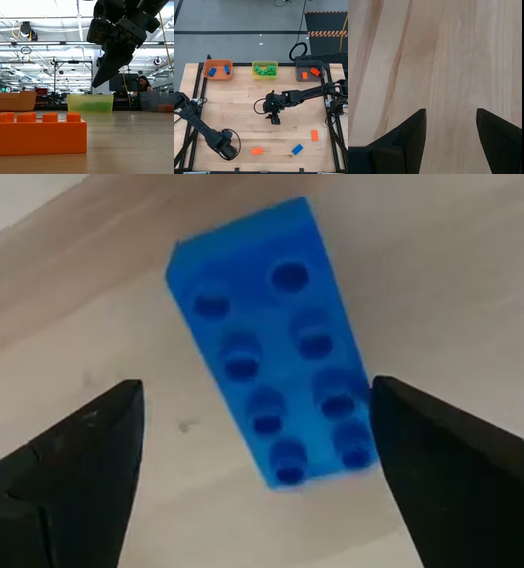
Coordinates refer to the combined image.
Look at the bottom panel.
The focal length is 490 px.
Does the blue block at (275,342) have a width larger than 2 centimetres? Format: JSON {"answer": true}
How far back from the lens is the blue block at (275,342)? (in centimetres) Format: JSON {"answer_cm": 10.7}
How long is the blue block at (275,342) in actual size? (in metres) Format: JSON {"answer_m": 0.067}
